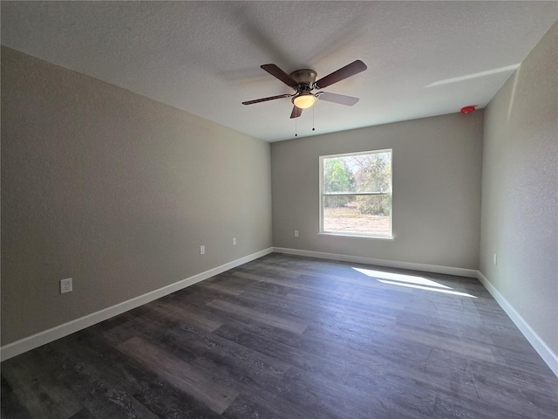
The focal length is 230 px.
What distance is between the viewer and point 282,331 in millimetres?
2035

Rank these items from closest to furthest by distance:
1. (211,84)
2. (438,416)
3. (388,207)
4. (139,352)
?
(438,416) < (139,352) < (211,84) < (388,207)

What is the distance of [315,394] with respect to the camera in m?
1.37

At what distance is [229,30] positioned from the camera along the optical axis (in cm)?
160

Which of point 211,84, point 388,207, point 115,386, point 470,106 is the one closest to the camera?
point 115,386

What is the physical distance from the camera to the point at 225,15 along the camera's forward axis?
4.85ft

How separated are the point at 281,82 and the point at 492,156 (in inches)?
107

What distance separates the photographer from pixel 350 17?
151 cm

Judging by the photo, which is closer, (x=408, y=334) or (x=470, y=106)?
(x=408, y=334)

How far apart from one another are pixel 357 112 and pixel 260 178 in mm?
2177

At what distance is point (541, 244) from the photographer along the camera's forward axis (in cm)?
173

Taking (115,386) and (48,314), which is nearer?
(115,386)

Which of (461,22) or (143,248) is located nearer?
(461,22)

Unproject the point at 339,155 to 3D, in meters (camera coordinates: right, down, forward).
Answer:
(1.12, -1.00, 4.20)

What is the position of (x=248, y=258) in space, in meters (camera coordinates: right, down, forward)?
(-0.57, 0.93, 4.28)

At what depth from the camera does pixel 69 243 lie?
2.05m

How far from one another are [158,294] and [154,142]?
184 centimetres

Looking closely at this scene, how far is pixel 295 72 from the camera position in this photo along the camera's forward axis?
6.80 ft

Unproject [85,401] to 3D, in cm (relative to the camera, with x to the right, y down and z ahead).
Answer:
(-116, 115, 135)

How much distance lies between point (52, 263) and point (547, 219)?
13.0 feet

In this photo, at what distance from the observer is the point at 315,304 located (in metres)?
2.54

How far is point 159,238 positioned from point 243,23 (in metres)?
2.39

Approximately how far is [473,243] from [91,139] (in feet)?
16.0
